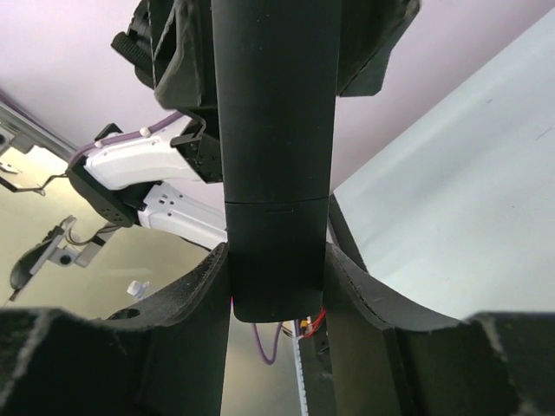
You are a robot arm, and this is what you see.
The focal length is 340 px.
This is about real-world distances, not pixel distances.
How far do you reckon pixel x=264, y=399 is from pixel x=438, y=232? No need to be exact. 15 inches
Between pixel x=480, y=65 and pixel x=400, y=120, how far is it? No need to be exact. 7 inches
Distance of pixel x=87, y=58 relative to pixel x=360, y=198? No need to be exact. 23 inches
Could you estimate how far pixel x=87, y=58 is from the camera? No need to be exact. 25 inches
Which one is closer to the lens, pixel x=400, y=120 or pixel x=264, y=399, in this image? pixel x=264, y=399
Check which of pixel x=329, y=404 and pixel x=480, y=65 is farther from the camera. pixel x=480, y=65
i need the depth for pixel x=360, y=198
No need to be exact. 27 inches
